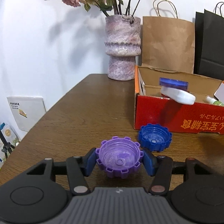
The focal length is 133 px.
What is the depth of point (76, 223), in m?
0.036
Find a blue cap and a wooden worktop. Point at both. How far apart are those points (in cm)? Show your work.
Blue cap: at (154, 137), depth: about 20.0 cm
Wooden worktop: at (78, 113), depth: about 28.4 cm
Offset in the image plane: about 15.2 cm
Depth offset = 28.4 - 20.0 = 8.4 cm
Straight-line distance = sqrt(offset in the image plane^2 + depth offset^2) = sqrt(15.2^2 + 8.4^2) = 17.4 cm
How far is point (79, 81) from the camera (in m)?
0.615
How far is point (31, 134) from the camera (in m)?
0.220
